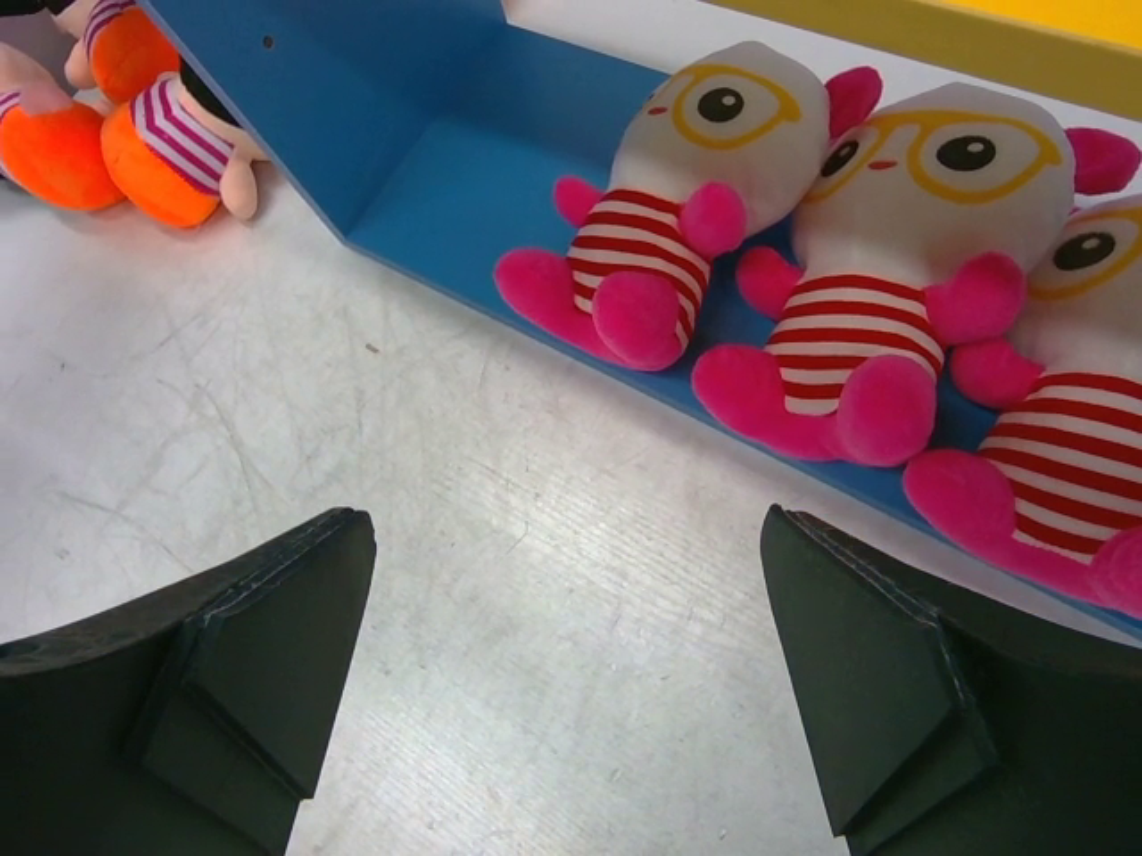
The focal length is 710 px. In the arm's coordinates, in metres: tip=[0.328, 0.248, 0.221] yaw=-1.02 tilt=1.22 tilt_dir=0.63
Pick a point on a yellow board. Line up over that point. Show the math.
Yellow board: pixel (1073, 52)
Going straight down, the gripper lands at: (652, 610)
Offset right in the image ~ 0.095 m
Offset up in the image ~ 0.060 m
Image right, in the arm's axes = (cos(yaw), sin(yaw)) = (cos(-1.02), sin(-1.02)) = (0.523, -0.852)
Image up, in the arm's axes = (-sin(yaw), cos(yaw)) = (0.852, 0.523)
Move = offset right * image right + offset up * image up = 0.095 * (0.523, -0.852) + 0.060 * (0.852, 0.523) = (0.101, -0.050) m
New position = tip + move = (0.328, 0.248) + (0.101, -0.050) = (0.429, 0.198) m
Length of the move = sqrt(0.101**2 + (-0.050)**2) = 0.113 m
Already lined up (within 0.02 m)? 0.113 >= 0.02, so no
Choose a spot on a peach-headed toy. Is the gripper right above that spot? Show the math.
Peach-headed toy: pixel (723, 150)
Going straight down, the gripper lands at: (652, 610)
Offset right in the image ~ 0.050 m
Offset up in the image ~ 0.196 m
Image right, in the arm's axes = (cos(yaw), sin(yaw)) = (cos(-1.02), sin(-1.02)) = (0.523, -0.852)
Image up, in the arm's axes = (-sin(yaw), cos(yaw)) = (0.852, 0.523)
Move = offset right * image right + offset up * image up = 0.050 * (0.523, -0.852) + 0.196 * (0.852, 0.523) = (0.193, 0.060) m
New position = tip + move = (0.328, 0.248) + (0.193, 0.060) = (0.521, 0.308) m
Length of the move = sqrt(0.193**2 + 0.060**2) = 0.202 m
Lined up (within 0.02 m)? 0.202 >= 0.02, so no
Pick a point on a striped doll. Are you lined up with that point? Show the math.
Striped doll: pixel (934, 205)
Going straight down, the gripper lands at: (652, 610)
Offset right in the image ~ 0.134 m
Offset up in the image ~ 0.153 m
Image right, in the arm's axes = (cos(yaw), sin(yaw)) = (cos(-1.02), sin(-1.02)) = (0.523, -0.852)
Image up, in the arm's axes = (-sin(yaw), cos(yaw)) = (0.852, 0.523)
Move = offset right * image right + offset up * image up = 0.134 * (0.523, -0.852) + 0.153 * (0.852, 0.523) = (0.200, -0.034) m
New position = tip + move = (0.328, 0.248) + (0.200, -0.034) = (0.528, 0.214) m
Length of the move = sqrt(0.200**2 + (-0.034)**2) = 0.203 m
Lined up (within 0.02 m)? 0.203 >= 0.02, so no
